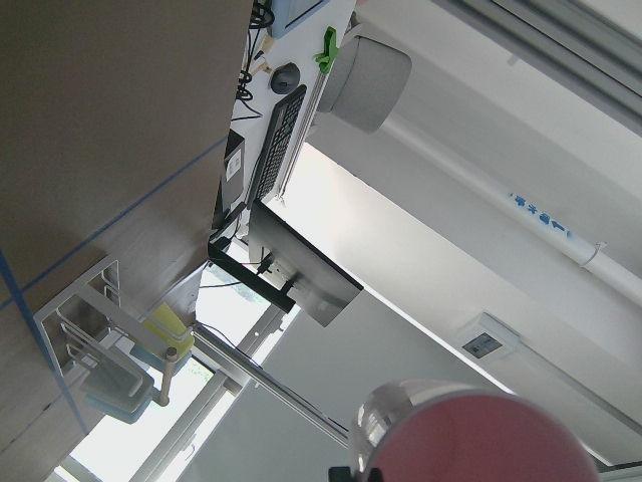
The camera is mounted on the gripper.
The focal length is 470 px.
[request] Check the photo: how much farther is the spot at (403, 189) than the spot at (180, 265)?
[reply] ~4.8 ft.
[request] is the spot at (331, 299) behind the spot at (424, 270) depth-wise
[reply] Nope.
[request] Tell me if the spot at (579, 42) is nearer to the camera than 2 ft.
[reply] Yep.
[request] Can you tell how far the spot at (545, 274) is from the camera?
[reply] ~7.9 ft.
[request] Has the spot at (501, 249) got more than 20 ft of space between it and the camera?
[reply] Nope.
